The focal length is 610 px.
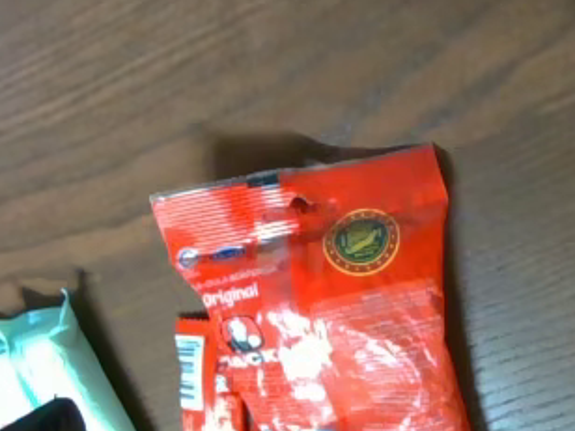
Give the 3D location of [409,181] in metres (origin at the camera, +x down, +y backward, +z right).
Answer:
(-0.013, -0.234, 0.048)

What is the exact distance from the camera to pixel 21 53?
1.018 ft

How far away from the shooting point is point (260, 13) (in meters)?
0.26

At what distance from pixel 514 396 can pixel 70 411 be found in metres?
0.19

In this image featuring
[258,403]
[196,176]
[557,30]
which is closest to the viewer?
[557,30]

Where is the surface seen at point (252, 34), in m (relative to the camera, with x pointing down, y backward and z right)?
(-0.078, -0.265, -0.014)

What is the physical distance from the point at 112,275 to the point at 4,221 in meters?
0.07

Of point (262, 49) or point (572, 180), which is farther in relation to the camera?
point (262, 49)

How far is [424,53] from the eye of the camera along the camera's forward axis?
239 mm

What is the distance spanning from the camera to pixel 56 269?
314 mm

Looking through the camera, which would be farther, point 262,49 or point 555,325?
point 262,49

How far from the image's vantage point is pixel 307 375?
0.766 feet

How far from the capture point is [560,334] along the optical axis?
228 mm

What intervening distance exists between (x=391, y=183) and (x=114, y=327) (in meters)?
0.16

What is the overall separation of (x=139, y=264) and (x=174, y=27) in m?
0.11

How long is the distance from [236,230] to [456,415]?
0.361 ft

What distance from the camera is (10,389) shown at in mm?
297

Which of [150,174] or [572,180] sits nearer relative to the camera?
[572,180]

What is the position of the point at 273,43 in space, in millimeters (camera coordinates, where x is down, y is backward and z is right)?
(-73, -262, -5)

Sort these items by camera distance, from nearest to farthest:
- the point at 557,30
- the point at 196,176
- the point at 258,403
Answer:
the point at 557,30, the point at 258,403, the point at 196,176

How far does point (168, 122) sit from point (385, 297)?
0.13 meters

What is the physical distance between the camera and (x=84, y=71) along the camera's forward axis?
0.978 ft

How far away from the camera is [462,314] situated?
24.2 cm
